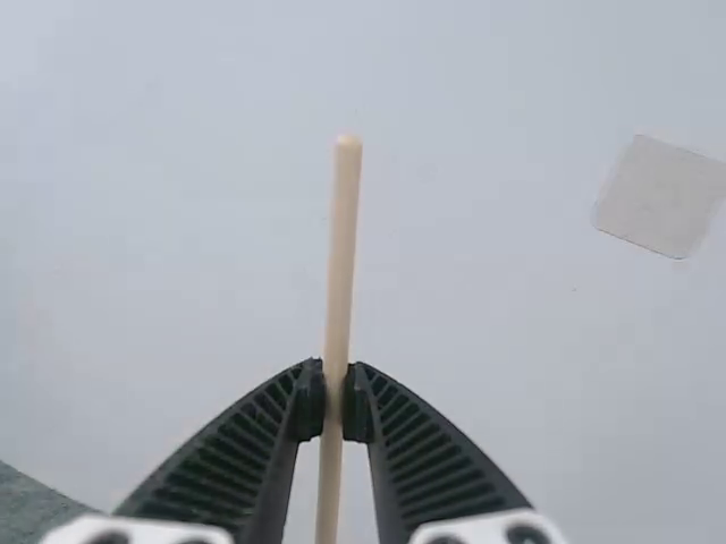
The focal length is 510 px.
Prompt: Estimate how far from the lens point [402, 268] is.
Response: 0.323 m

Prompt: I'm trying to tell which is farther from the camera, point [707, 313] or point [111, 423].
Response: point [111, 423]

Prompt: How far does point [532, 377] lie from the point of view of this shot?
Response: 0.314 m

